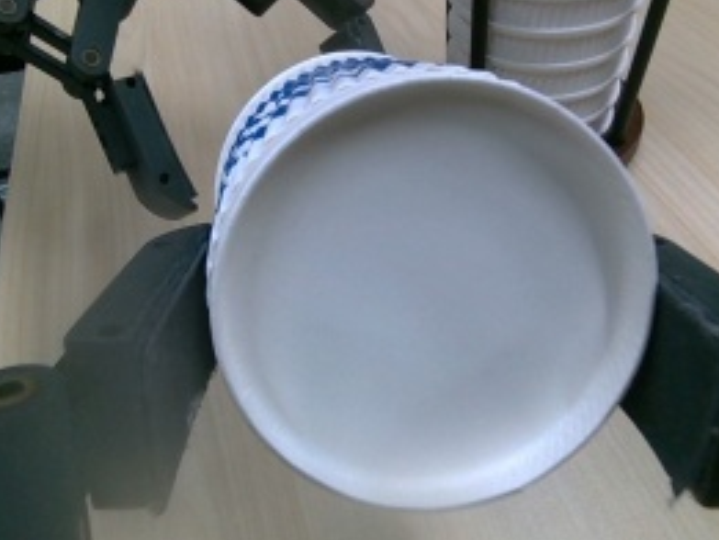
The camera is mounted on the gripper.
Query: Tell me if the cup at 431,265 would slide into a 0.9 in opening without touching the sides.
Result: nope
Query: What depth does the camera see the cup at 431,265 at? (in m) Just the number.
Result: 0.08
